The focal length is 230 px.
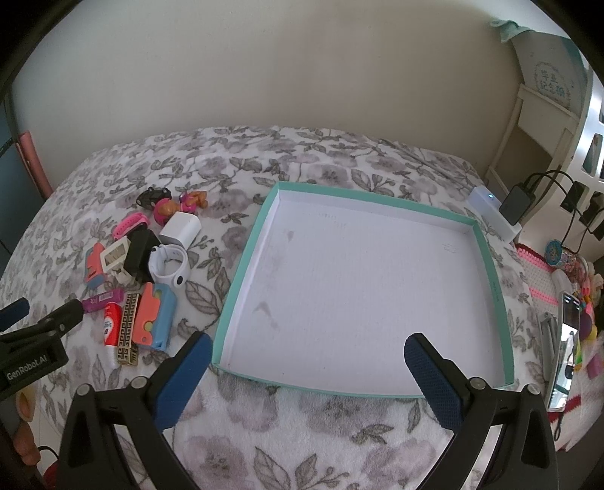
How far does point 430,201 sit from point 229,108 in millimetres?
521

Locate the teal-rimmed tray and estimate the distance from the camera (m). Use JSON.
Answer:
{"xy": [487, 264], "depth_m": 0.238}

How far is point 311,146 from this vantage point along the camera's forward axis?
0.415 metres

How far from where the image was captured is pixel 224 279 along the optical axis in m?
0.244

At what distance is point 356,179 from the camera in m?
0.346

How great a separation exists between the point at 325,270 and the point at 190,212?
0.667ft

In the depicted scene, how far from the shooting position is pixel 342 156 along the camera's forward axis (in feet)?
1.294

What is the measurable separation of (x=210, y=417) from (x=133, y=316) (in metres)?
0.134

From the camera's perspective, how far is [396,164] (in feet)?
1.267

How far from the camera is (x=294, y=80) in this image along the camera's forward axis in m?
0.412

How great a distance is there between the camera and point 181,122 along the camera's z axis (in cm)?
50.3

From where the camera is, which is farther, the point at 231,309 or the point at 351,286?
the point at 351,286

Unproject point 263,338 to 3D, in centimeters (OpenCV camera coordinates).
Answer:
(-4.0, 6.8, 20.6)

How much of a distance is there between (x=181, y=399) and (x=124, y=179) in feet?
1.757

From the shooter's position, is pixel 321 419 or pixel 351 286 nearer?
pixel 321 419

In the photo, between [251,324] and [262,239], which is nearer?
[251,324]

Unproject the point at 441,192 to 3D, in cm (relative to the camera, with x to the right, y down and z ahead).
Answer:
(24.1, -13.0, 34.9)

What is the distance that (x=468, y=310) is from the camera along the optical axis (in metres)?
0.222
